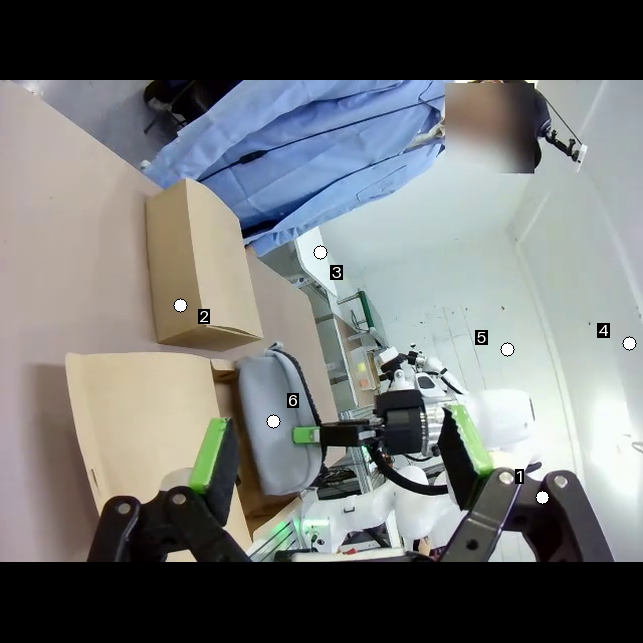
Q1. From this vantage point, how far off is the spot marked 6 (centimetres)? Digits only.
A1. 49.3

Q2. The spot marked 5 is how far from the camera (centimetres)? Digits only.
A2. 331.0

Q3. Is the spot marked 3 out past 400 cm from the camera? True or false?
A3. False.

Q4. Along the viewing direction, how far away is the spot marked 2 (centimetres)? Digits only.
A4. 46.7

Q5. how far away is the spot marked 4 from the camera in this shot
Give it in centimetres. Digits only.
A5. 183.5

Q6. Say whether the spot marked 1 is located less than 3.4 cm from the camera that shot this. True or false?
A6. False.

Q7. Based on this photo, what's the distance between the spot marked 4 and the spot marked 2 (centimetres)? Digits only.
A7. 266.3

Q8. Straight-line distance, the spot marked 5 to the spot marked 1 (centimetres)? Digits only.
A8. 370.0

